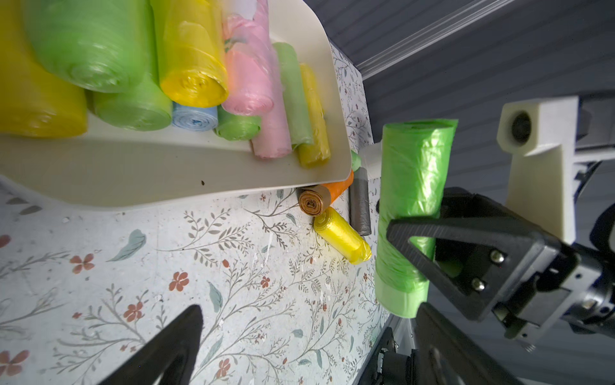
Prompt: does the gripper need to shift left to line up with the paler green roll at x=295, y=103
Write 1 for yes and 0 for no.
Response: 1

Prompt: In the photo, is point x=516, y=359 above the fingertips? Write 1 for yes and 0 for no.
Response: 0

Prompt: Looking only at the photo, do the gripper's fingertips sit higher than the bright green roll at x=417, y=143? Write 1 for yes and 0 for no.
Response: 0

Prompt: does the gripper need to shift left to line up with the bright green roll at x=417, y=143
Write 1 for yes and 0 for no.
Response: 0

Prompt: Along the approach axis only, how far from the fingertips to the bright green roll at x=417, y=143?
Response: 6.4 centimeters

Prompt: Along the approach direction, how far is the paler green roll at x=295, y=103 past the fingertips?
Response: 26.4 centimeters

